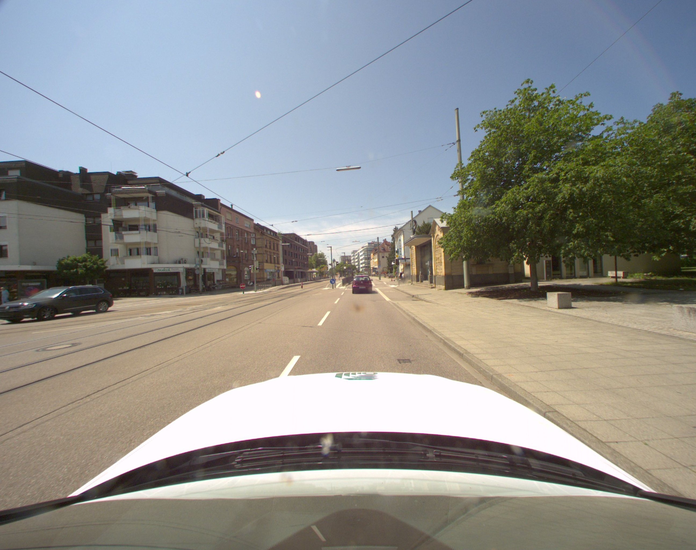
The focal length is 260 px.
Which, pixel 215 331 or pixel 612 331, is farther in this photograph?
pixel 215 331

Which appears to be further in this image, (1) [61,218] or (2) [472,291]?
(1) [61,218]

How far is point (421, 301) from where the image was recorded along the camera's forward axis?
1314cm

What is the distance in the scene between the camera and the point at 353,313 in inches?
394

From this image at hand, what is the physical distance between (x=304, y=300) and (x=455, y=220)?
31.7 feet

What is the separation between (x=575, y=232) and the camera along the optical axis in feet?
31.8

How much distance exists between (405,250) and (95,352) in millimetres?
48973

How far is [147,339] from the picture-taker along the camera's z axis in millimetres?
6882

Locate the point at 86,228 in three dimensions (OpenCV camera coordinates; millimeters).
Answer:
(-32021, -5371, 31315)

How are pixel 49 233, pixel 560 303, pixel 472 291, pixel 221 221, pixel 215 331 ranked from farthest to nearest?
pixel 221 221
pixel 49 233
pixel 472 291
pixel 560 303
pixel 215 331

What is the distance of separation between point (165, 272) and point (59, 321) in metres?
24.0

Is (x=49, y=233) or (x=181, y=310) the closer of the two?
(x=181, y=310)

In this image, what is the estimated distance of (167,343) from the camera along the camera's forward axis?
6359 mm

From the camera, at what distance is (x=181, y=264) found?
31723mm

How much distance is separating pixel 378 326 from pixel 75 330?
10.3 metres

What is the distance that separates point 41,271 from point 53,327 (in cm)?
2680

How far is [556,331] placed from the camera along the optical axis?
219 inches

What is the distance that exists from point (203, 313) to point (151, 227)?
25.7 meters

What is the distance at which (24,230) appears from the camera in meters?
25.8

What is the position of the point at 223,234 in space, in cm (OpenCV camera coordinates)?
(-2217, -651, 4444)

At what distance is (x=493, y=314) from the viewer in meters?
8.10

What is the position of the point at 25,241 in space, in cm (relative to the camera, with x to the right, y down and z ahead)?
(-3245, -311, 2578)

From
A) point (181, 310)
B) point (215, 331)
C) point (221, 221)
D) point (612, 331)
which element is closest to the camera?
point (612, 331)
